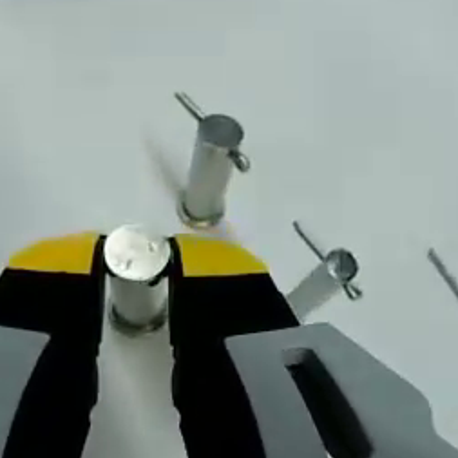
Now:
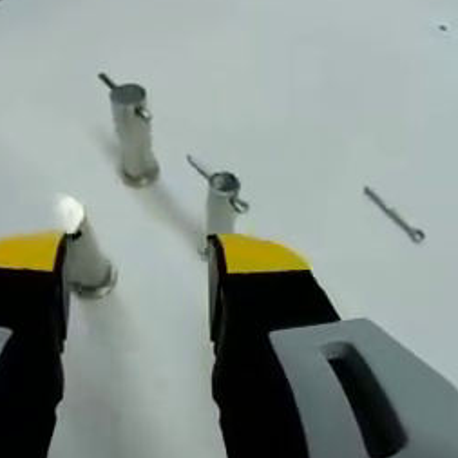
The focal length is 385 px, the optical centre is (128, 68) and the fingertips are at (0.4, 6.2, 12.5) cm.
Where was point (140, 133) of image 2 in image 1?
[219, 175]
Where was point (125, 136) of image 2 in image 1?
[199, 175]
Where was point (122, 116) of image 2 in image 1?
[205, 155]
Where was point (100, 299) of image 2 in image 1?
[144, 339]
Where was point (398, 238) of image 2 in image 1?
[453, 307]
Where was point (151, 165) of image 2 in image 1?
[218, 210]
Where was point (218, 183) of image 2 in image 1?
[332, 264]
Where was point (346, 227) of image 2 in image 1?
[405, 286]
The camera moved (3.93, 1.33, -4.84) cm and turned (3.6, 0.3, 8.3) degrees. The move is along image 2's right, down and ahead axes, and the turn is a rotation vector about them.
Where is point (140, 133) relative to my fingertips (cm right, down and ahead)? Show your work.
In image 1: (219, 175)
Lens distortion: small
Corrected for the turn = (219, 175) rotated by (-3.6, -0.3, -8.3) degrees = (235, 187)
Shift in x = 235 − 140 = 95 px
Pixels from centre = 235 − 128 = 107 px
Depth = (focal length × move right − pixels from centre × move ahead) / shift = (385 × 3.93 − 107 × (-4.84)) / 95 = (1513.05 − (-517.88)) / 95 = 2030.93 / 95 = 21.4 cm
Right of the camera = (x − centre x) × depth / focal length = (140 − 128) × 21.4 / 385 = 0.7 cm
Down from the camera = (y − centre y) × depth / focal length = (133 − 68) × 21.4 / 385 = 3.6 cm
Offset = (right, down, depth) − fingertips = (0.7, 3.6, 21.4) − (0.4, 6.2, 12.5) = (0.3, -2.6, 8.9) cm
If I closed now, would that point be between the fingertips? no
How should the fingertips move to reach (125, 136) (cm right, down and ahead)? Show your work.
In image 1: (199, 175)
Lens distortion: small
Corrected for the turn = (199, 175) rotated by (-3.6, -0.3, -8.3) degrees = (215, 190)
Shift in x = 215 − 125 = 90 px
Pixels from centre = 215 − 128 = 87 px
Depth = (focal length × move right − pixels from centre × move ahead) / shift = (385 × 3.93 − 87 × (-4.84)) / 90 = (1513.05 − (-421.08)) / 90 = 1934.13 / 90 = 21.5 cm
Right of the camera = (x − centre x) × depth / focal length = (125 − 128) × 21.5 / 385 = -0.2 cm
Down from the camera = (y − centre y) × depth / focal length = (136 − 68) × 21.5 / 385 = 3.8 cm
Offset = (right, down, depth) − fingertips = (-0.2, 3.8, 21.5) − (0.4, 6.2, 12.5) = (-0.6, -2.4, 9.0) cm
If I closed now, would that point be between the fingertips? no
